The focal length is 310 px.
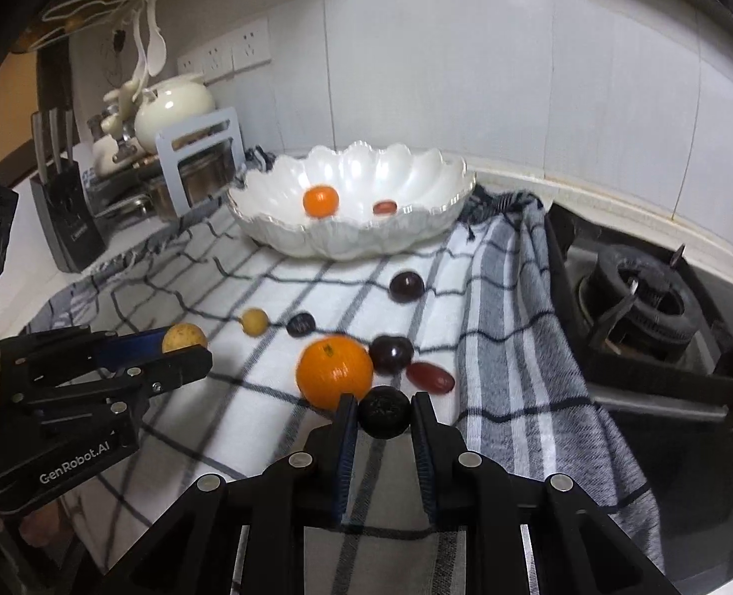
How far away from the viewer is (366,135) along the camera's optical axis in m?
0.449

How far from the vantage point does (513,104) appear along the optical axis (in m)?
0.335

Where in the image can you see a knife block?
[67,215]

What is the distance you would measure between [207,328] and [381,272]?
167 millimetres

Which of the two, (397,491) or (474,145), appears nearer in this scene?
(397,491)

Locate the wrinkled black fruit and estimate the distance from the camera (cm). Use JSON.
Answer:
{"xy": [383, 412], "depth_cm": 11.3}

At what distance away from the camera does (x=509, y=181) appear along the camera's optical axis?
0.400 m

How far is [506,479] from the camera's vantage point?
5.9cm

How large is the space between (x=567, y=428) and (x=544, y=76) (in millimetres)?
431

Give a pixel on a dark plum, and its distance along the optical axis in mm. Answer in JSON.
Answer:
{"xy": [390, 353], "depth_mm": 188}

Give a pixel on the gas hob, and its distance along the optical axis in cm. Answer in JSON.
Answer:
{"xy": [644, 305], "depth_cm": 15.8}

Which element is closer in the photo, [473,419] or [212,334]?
[473,419]

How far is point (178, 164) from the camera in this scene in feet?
1.262

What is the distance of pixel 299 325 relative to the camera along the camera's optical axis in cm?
22.8

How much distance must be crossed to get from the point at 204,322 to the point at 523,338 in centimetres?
26.1

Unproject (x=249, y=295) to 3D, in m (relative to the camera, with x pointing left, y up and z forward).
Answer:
(0.110, 0.003, 0.275)

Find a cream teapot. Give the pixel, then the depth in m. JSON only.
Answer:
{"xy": [172, 110], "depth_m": 0.364}

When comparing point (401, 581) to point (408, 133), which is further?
point (408, 133)

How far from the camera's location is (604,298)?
0.620 ft

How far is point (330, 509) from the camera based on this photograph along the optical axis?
0.058 m

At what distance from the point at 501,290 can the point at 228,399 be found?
23.0 centimetres

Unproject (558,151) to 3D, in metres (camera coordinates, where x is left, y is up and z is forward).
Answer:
(-0.275, 0.220, 0.349)

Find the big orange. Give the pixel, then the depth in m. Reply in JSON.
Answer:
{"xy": [335, 372], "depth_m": 0.164}
